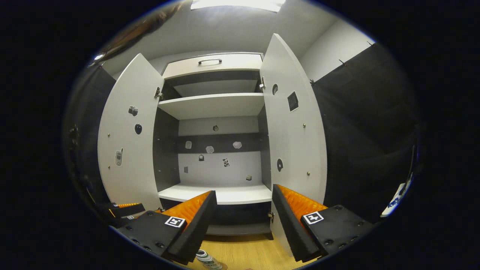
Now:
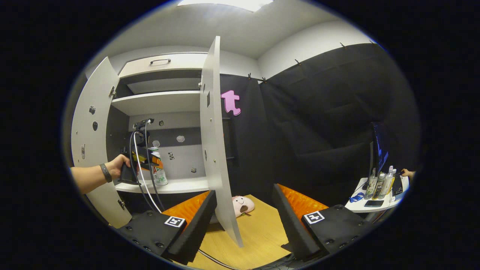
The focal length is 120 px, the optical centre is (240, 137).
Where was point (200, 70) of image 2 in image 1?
[257, 71]
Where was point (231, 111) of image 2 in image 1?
hidden
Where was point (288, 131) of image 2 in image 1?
[343, 136]
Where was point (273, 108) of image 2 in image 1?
[326, 112]
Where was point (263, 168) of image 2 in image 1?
hidden
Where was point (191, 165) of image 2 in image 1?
[246, 173]
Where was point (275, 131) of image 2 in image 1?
[329, 137]
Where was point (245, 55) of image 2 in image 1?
hidden
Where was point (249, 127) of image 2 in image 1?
hidden
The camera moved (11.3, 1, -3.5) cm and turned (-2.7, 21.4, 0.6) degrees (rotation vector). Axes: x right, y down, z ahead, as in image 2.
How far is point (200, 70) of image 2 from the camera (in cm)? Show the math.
Match in image 1: (257, 71)
Lens distortion: too large to triangulate
Depth ≈ 53.1 cm
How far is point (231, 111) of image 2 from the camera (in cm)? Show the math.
Match in image 1: hidden, so can't triangulate
Depth ≈ 124.2 cm
